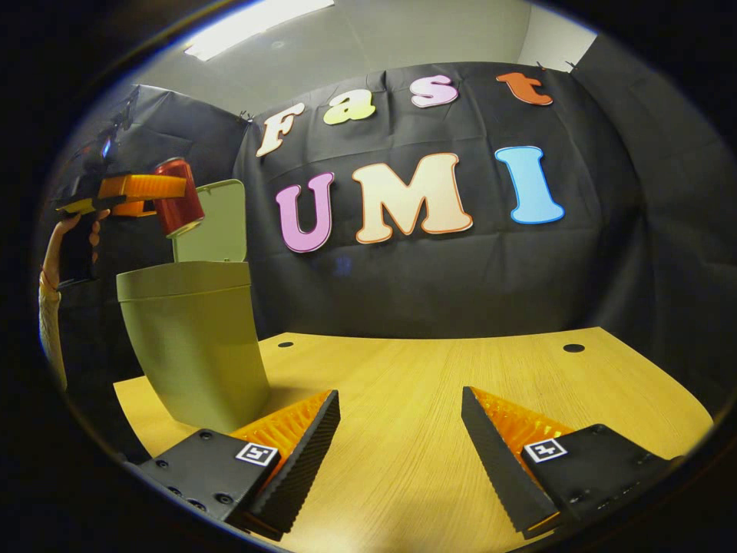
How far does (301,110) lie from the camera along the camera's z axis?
95.0 cm

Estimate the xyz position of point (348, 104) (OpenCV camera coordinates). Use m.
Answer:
(-0.127, -0.879, 0.835)

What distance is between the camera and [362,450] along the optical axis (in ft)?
0.83

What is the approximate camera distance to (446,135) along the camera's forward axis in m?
0.67

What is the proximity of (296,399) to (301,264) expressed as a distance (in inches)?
24.84

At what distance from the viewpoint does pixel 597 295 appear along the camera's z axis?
19.17 inches

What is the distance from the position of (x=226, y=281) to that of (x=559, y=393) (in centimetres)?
59.7

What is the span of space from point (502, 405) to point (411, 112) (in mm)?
1007

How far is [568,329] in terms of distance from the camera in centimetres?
54.1

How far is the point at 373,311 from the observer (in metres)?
0.82

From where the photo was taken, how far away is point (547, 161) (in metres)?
0.53

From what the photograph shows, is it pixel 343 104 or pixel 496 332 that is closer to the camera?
pixel 496 332

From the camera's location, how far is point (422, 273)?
2.415ft

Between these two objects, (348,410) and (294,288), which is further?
(294,288)

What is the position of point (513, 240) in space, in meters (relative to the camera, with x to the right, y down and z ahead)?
(0.413, -0.121, 0.605)

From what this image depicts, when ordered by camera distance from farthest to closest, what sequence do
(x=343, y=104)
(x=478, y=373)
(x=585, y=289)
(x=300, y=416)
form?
(x=343, y=104) > (x=585, y=289) > (x=478, y=373) > (x=300, y=416)

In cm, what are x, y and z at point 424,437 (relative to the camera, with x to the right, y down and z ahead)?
(7.1, 25.9, 26.8)

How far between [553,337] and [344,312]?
70.7cm

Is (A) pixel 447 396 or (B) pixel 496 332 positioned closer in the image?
(A) pixel 447 396

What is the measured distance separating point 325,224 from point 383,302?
0.38 m

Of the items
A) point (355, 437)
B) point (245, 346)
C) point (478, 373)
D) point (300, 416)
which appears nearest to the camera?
point (300, 416)

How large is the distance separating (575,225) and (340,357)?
0.83 meters

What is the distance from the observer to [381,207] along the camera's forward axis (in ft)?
2.56
